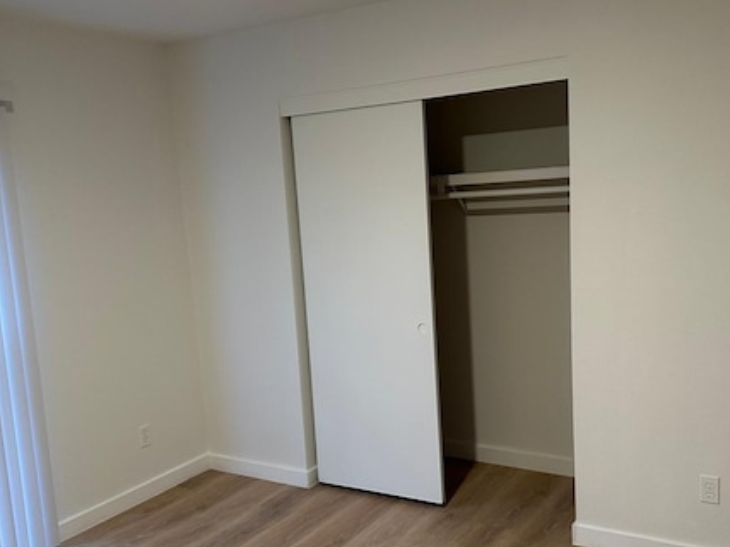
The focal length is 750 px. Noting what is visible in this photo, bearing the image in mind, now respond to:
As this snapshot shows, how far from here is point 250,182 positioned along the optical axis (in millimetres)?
4014

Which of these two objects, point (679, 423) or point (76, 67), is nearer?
point (679, 423)

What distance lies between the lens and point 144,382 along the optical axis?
404 cm

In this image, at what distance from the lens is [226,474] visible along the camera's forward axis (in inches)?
172

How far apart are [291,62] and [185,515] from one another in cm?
238

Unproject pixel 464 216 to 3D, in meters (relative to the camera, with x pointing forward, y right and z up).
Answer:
(4.18, 0.55, 0.32)

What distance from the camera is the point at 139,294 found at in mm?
4008

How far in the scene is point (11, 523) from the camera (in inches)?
131

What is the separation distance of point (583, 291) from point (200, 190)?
220 cm

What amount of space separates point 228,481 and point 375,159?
2030 mm

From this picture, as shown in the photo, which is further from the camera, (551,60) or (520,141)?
(520,141)

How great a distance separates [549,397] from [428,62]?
6.22ft

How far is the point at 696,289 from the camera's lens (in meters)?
2.90

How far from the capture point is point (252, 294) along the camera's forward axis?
13.5 feet

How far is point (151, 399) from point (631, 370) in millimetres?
2505

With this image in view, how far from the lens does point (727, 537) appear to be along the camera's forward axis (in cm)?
293

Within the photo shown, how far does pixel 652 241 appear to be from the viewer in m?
2.97

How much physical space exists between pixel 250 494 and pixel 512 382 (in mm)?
1572

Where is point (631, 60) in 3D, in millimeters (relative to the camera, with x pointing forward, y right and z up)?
(2945, 1034, 824)

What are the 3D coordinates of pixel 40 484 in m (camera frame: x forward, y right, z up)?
(3.45, -1.52, -0.99)

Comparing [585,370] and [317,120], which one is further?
[317,120]
